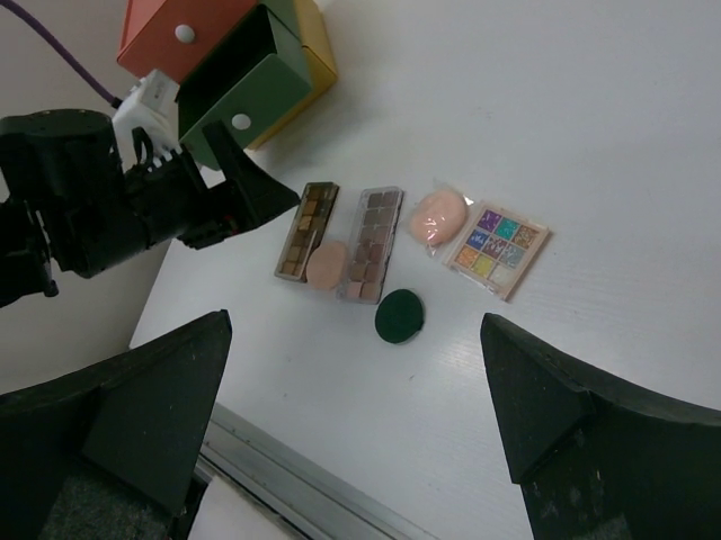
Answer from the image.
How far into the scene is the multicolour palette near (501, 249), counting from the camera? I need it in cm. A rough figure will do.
Around 38 centimeters.
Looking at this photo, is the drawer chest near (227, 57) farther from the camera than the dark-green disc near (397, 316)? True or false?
True.
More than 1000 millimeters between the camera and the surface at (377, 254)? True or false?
False.
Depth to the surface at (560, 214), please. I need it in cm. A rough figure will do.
Around 36 centimeters.
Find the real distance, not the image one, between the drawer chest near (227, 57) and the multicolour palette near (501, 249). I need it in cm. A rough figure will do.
Around 44 centimeters.
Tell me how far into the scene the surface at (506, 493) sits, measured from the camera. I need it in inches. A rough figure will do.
Around 12 inches.
